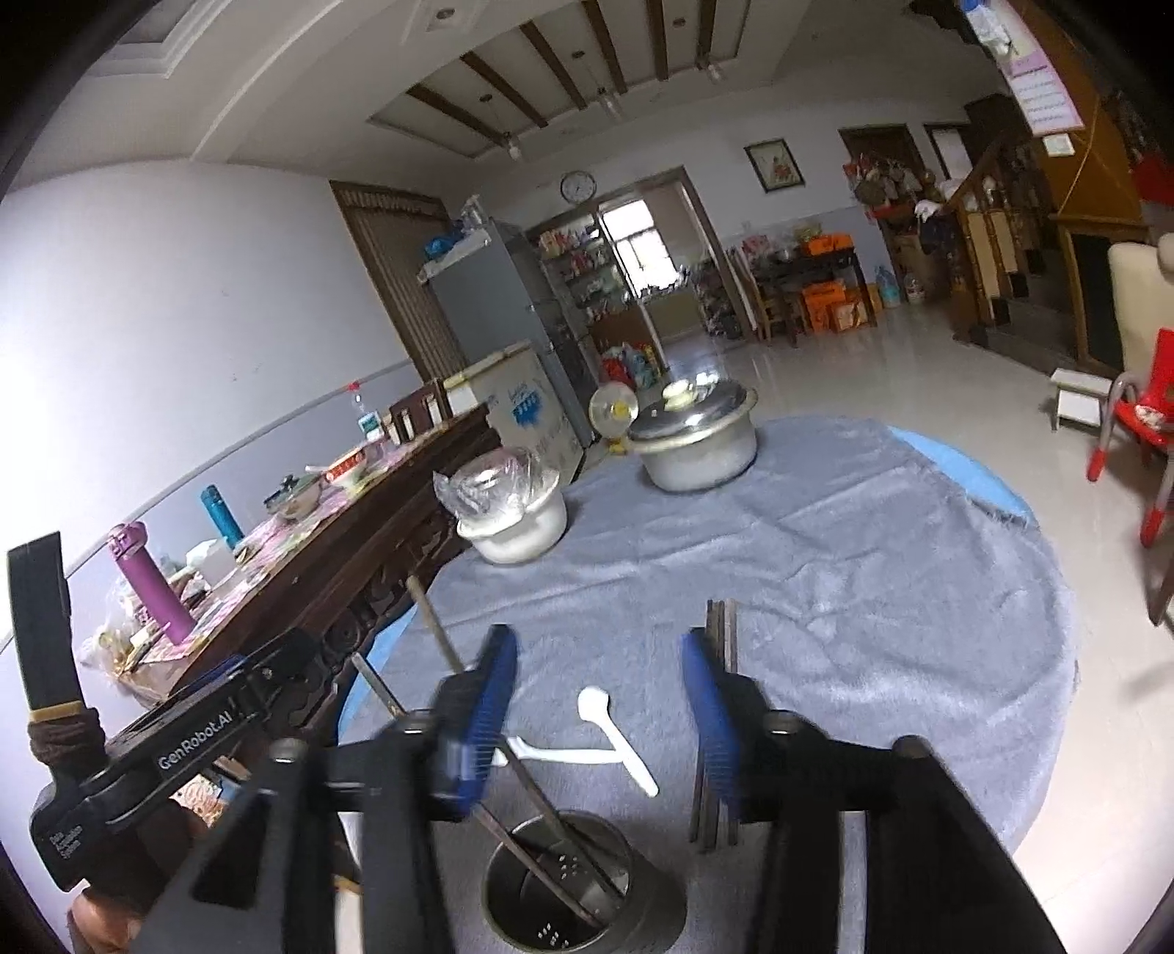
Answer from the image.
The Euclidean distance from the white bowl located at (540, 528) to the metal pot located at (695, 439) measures 10 in.
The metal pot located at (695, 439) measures 8 in across.
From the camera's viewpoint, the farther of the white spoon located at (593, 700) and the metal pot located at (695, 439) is the metal pot.
